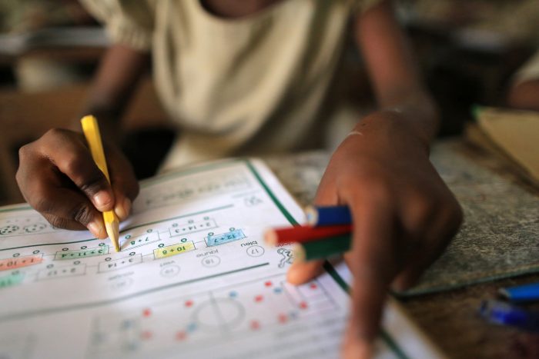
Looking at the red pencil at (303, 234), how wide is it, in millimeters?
9 millimeters
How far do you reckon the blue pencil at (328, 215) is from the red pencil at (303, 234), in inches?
0.7 inches
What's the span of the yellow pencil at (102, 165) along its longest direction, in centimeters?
11.1 centimeters
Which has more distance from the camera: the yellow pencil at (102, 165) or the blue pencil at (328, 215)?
the yellow pencil
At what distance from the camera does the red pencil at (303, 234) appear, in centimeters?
27.6 centimeters
